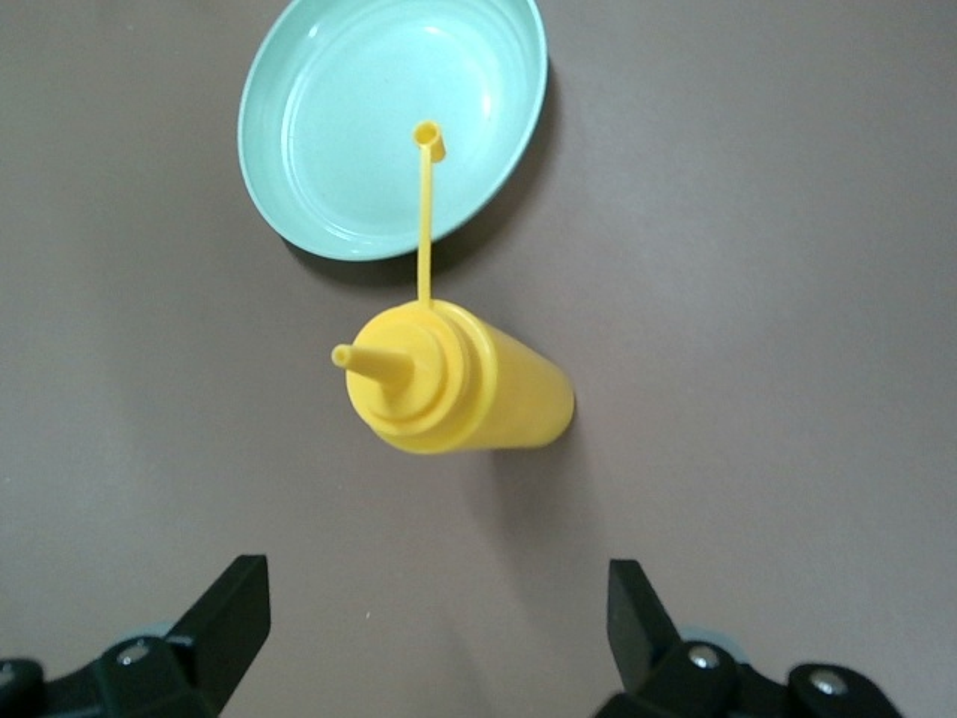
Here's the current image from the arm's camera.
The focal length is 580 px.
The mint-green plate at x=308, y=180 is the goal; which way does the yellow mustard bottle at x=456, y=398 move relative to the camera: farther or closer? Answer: Farther.
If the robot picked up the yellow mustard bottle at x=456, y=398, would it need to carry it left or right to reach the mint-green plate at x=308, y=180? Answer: Left.
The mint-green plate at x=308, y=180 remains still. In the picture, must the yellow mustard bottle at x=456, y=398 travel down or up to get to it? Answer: Up.
